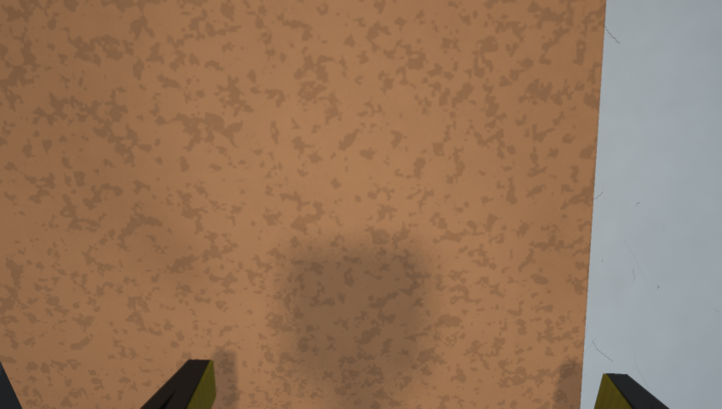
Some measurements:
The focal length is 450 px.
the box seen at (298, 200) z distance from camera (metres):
0.110
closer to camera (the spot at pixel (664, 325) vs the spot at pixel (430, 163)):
spot at pixel (430, 163)
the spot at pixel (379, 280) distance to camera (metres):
0.117
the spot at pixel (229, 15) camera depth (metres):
0.095
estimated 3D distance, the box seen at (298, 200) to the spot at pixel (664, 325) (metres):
0.210
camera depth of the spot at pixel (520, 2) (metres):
0.096
